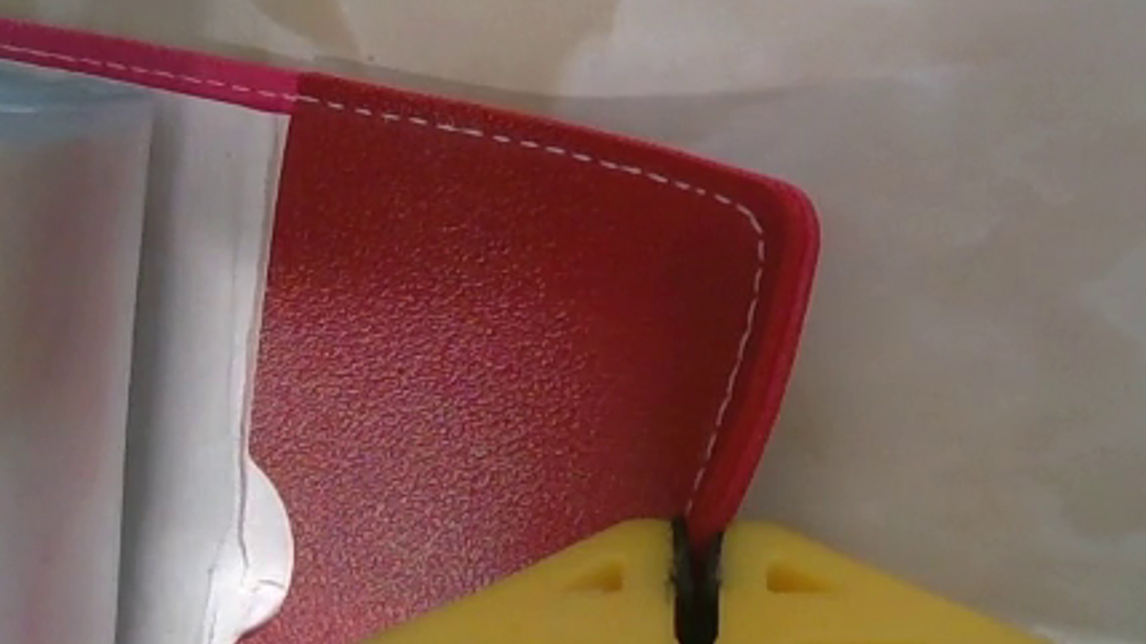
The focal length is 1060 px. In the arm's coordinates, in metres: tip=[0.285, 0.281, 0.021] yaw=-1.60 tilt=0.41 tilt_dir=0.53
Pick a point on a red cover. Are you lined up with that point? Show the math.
Red cover: pixel (530, 322)
Going straight down, the gripper lands at: (724, 529)
Error right in the picture ≈ -0.020 m
Error up in the picture ≈ 0.020 m
Picture right, in the arm's axes = (cos(yaw), sin(yaw)) = (cos(-1.60), sin(-1.60)) = (-0.029, -1.000)
Picture up, in the arm's axes = (-sin(yaw), cos(yaw)) = (1.000, -0.029)
Move = error right × picture right + error up × picture up = -0.020 × (-0.029, -1.000) + 0.020 × (1.000, -0.029) = (0.021, 0.019) m
Goal = tip + move = (0.285, 0.281) + (0.021, 0.019) = (0.306, 0.300) m
Length of the move = √(0.021² + 0.019²) = 0.028 m
Lined up (within 0.02 m)? 0.028 ≥ 0.02, so no
